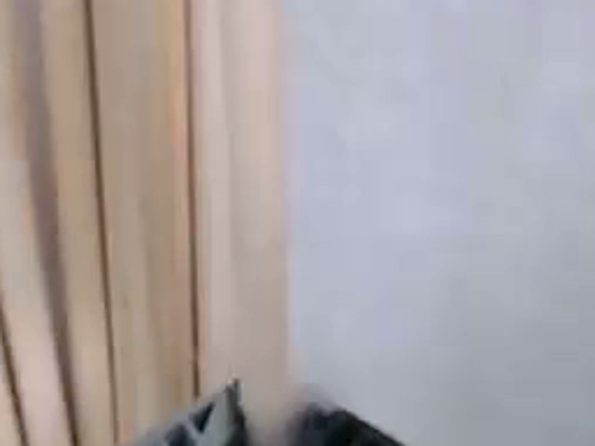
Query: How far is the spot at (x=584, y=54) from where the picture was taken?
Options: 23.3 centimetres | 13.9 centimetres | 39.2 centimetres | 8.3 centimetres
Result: 13.9 centimetres
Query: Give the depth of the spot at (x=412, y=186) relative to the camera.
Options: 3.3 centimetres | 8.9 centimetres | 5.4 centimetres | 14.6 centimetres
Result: 14.6 centimetres
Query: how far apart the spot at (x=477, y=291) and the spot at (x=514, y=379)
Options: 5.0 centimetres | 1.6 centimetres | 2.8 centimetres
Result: 1.6 centimetres
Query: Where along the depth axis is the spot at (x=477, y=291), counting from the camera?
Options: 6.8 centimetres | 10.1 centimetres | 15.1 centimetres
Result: 15.1 centimetres
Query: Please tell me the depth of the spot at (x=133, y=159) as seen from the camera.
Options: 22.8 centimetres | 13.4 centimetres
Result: 13.4 centimetres
